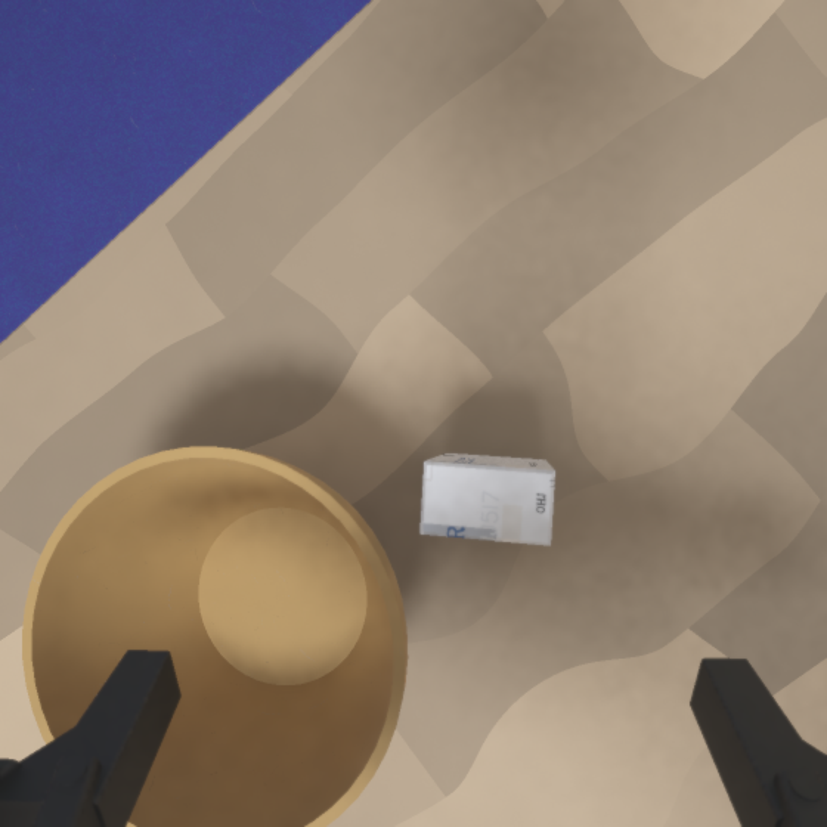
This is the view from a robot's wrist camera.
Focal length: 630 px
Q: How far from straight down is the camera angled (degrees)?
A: 9
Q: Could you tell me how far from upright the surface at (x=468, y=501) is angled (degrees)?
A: 90
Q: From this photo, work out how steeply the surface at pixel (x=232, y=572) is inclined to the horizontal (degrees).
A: 0
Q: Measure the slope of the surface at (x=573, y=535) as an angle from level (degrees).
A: 0
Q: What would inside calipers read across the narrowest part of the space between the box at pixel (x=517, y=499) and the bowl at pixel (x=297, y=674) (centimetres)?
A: 1.1
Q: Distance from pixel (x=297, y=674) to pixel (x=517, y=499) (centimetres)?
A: 10.7
